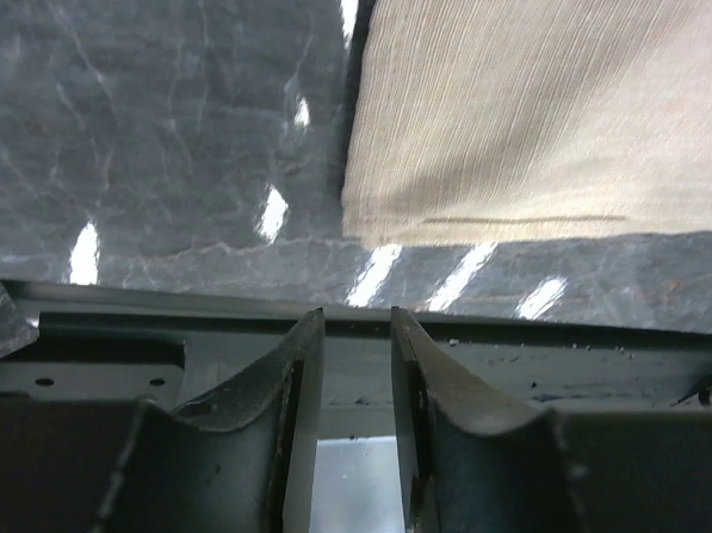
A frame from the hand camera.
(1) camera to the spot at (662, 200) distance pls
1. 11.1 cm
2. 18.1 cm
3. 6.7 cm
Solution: 2.
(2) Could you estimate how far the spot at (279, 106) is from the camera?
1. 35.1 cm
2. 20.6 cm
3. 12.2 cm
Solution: 3.
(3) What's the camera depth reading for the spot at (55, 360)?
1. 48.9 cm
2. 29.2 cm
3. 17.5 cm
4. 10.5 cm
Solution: 3.
